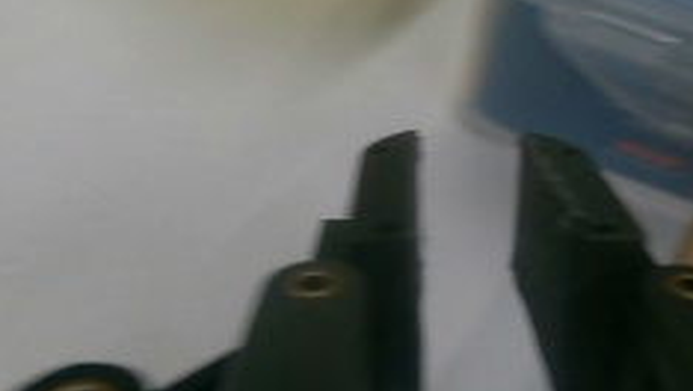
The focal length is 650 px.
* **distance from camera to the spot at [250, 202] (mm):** 180
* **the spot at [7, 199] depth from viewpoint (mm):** 177
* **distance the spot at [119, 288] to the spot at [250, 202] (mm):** 39
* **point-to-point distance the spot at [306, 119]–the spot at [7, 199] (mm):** 82
